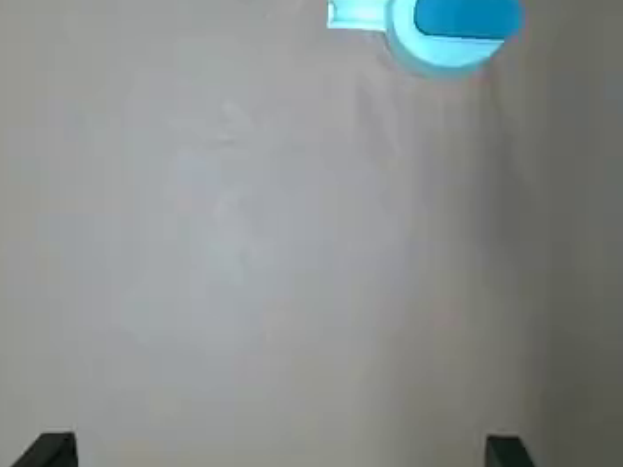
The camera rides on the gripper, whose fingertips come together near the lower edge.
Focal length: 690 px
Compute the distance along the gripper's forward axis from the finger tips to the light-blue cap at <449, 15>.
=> Estimated 20.4 centimetres.
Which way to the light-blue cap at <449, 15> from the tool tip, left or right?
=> Looks like right.
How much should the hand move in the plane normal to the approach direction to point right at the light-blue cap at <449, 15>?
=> The gripper should go 6.8 centimetres to the right and 12.9 centimetres up.
